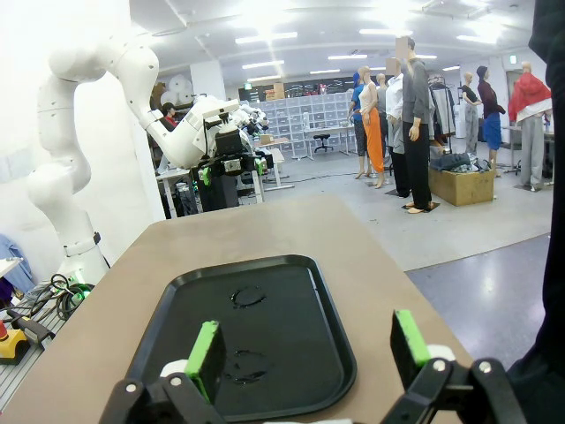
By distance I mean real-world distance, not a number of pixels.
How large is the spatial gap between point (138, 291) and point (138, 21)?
13.074 feet

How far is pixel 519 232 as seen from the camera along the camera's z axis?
2.38 meters

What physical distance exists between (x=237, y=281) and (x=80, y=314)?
296mm

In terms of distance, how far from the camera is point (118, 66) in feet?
2.19

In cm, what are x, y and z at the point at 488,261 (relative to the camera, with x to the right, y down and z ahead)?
(164.3, 29.7, 210.0)

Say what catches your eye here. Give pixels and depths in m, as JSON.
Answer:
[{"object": "black tray", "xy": [283, 327], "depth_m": 0.380}]

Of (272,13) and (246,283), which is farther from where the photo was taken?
(272,13)

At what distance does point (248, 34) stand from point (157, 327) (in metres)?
5.20

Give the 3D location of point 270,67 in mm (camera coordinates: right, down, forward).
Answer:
(-95, -2803, 5378)

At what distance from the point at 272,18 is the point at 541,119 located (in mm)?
3976

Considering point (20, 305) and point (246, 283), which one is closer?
point (246, 283)

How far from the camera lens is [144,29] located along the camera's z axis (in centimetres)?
345.8

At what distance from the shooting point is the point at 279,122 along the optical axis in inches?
222.46

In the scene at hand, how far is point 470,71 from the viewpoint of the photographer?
18.520 feet

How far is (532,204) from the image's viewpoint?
2890 millimetres

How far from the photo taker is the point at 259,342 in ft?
1.19

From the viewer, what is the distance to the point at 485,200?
10.958ft

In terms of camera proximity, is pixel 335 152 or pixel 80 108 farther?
pixel 335 152
